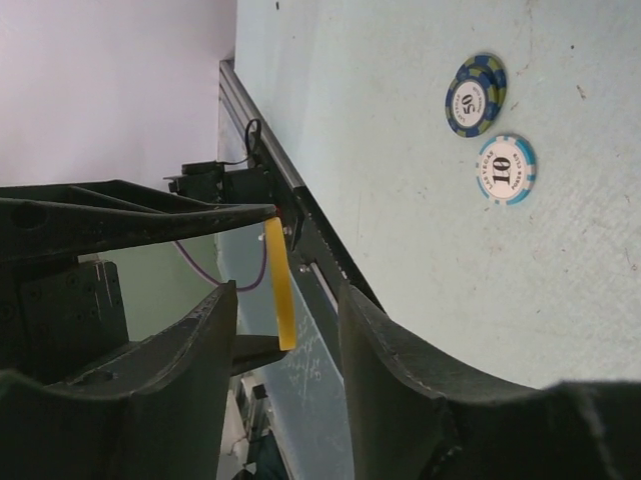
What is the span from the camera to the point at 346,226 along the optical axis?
44.9 centimetres

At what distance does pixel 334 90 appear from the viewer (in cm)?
42.2

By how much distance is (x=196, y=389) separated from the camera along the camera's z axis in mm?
78

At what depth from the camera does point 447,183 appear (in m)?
0.303

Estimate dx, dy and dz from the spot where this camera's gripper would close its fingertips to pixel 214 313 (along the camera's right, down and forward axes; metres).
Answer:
(-0.015, 0.001, -0.042)

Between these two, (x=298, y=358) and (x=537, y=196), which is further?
(x=298, y=358)

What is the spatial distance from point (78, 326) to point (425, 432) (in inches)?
6.16

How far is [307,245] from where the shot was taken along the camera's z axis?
1.784ft

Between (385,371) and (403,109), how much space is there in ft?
0.948

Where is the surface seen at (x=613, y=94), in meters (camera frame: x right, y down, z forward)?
(0.129, -0.064, 0.198)

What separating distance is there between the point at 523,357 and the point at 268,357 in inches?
7.11

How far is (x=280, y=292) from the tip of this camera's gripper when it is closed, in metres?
0.003

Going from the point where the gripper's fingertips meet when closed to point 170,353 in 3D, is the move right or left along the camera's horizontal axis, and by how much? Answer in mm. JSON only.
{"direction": "left", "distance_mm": 17}

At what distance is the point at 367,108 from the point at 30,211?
0.301 metres

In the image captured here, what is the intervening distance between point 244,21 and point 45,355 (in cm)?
59.8

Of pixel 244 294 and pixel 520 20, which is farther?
pixel 244 294

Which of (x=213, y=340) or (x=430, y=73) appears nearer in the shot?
(x=213, y=340)

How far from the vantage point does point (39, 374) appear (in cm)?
14.7

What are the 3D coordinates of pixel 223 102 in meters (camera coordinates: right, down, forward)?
(-0.180, -0.255, 0.789)

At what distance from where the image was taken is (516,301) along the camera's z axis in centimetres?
26.8

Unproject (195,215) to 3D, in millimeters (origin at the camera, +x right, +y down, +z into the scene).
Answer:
(-43, -8, 147)

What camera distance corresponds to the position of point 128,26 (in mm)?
662

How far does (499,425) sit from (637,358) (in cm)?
21.4

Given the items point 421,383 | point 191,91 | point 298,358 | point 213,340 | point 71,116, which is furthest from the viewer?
point 191,91

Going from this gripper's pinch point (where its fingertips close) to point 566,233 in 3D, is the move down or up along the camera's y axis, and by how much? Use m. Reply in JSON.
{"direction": "up", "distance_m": 0.020}

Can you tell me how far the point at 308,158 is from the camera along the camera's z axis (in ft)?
1.652

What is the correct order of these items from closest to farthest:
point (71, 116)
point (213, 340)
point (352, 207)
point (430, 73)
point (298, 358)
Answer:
point (213, 340) < point (430, 73) < point (352, 207) < point (298, 358) < point (71, 116)
